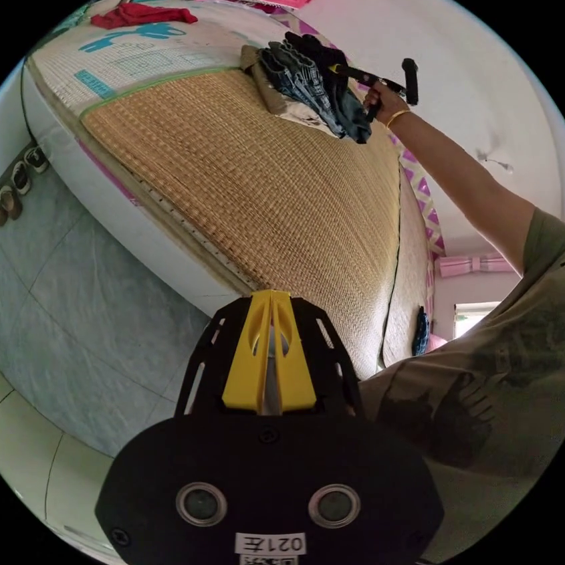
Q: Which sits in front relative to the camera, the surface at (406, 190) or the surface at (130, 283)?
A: the surface at (130, 283)
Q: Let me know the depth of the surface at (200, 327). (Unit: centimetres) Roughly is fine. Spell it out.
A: eighty-four centimetres
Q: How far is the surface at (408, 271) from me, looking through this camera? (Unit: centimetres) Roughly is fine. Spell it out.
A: eighty-nine centimetres
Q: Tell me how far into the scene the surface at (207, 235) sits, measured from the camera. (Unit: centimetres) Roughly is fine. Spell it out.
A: twenty-two centimetres
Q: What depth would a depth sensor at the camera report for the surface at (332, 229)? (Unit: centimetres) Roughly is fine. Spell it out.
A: forty-one centimetres
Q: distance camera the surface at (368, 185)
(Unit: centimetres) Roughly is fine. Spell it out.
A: sixty-two centimetres
